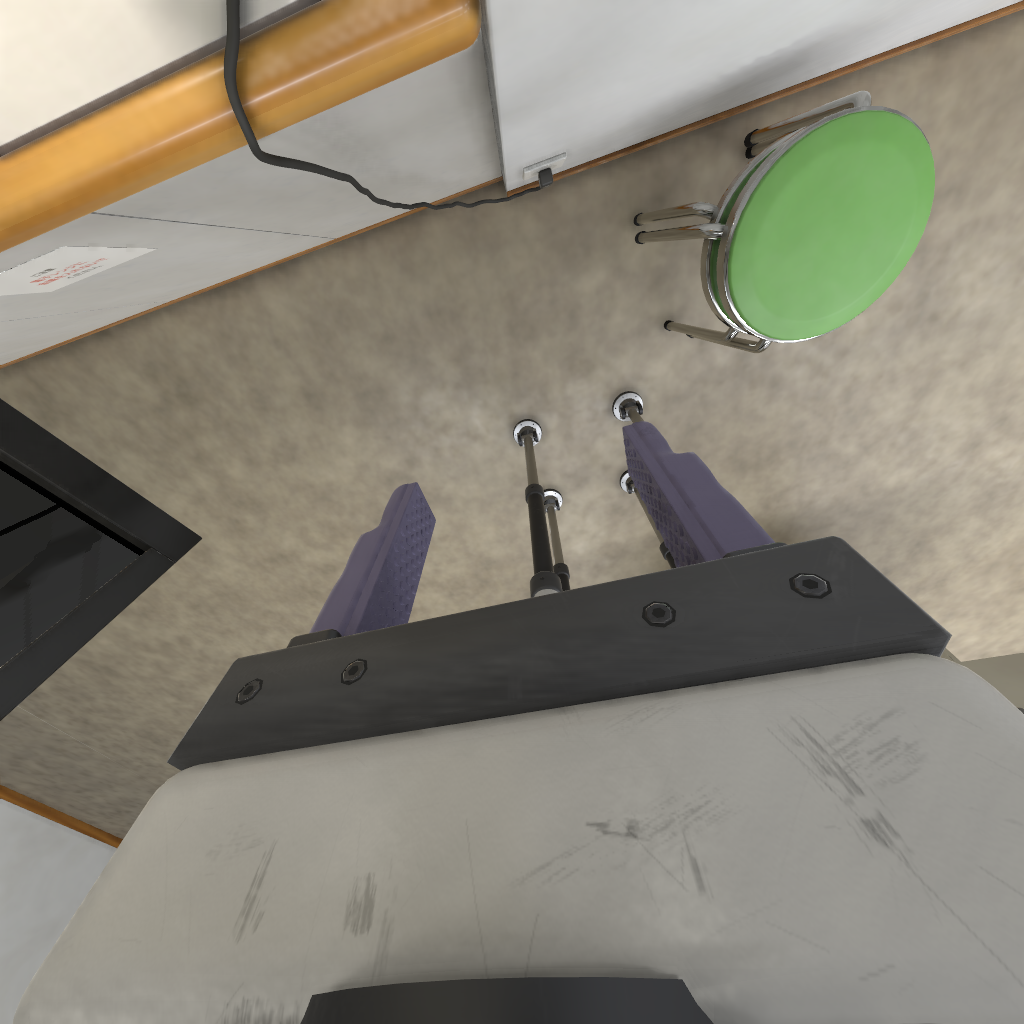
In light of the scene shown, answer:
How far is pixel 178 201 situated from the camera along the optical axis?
18.03 inches

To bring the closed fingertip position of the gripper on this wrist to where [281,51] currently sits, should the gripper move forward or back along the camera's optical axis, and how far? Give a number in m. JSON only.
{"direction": "forward", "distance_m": 0.111}

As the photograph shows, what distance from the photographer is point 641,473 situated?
12.2 cm

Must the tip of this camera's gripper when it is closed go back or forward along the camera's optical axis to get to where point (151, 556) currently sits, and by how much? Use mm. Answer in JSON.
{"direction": "forward", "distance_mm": 254}

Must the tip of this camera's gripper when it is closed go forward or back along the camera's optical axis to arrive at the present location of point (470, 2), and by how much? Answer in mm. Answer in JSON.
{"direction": "forward", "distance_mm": 101}

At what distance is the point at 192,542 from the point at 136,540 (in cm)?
4.8

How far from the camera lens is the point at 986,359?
1187 mm

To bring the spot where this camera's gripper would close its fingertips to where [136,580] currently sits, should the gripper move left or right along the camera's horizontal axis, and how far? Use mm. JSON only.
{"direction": "left", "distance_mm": 377}

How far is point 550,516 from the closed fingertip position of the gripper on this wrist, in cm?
120.2

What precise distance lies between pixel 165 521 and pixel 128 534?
3.6cm

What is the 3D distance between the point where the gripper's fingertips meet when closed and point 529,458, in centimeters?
97.9

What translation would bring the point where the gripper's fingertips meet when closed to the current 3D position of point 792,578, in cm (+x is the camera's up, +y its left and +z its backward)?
(-2.3, -3.6, 9.6)

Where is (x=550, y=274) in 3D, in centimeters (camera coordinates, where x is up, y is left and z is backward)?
(65.6, -10.6, -107.0)

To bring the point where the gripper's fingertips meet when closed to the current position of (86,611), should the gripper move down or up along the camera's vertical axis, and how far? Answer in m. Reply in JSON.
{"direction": "down", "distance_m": 0.102}

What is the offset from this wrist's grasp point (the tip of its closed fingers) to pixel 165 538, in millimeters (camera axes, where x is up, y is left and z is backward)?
(-43, 385, -274)

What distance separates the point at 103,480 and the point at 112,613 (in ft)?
0.48

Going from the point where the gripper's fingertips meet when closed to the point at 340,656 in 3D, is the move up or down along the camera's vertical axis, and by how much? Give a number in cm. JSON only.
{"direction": "down", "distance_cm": 4.0}

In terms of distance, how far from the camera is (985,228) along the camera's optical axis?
1010 mm

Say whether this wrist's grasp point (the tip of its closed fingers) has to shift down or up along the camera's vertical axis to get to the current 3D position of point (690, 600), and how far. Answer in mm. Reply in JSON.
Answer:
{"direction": "down", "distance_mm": 27}

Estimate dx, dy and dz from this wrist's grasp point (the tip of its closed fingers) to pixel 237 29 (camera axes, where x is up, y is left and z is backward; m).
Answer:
(0.299, 0.182, -0.100)
